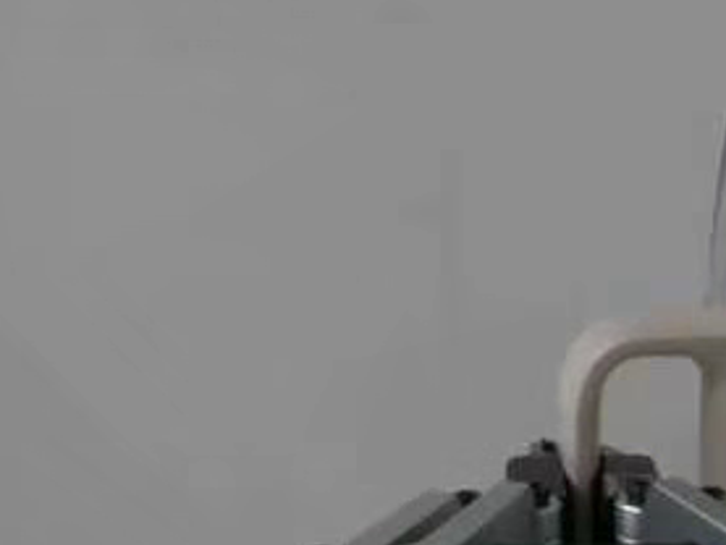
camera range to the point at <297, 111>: 594 mm
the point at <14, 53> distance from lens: 622 mm
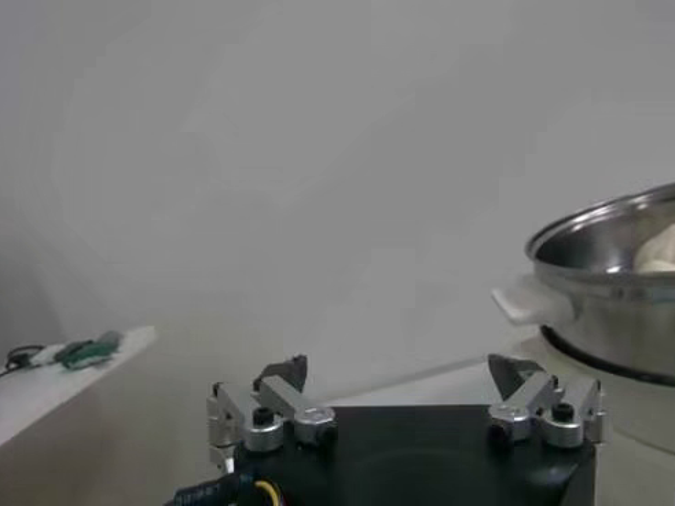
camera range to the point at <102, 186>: 717 mm
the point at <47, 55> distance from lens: 693 mm
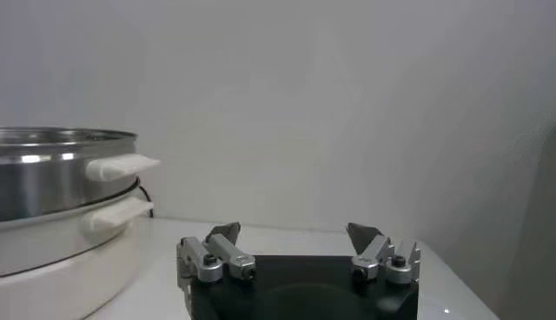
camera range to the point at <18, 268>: 282 mm
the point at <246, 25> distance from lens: 607 mm
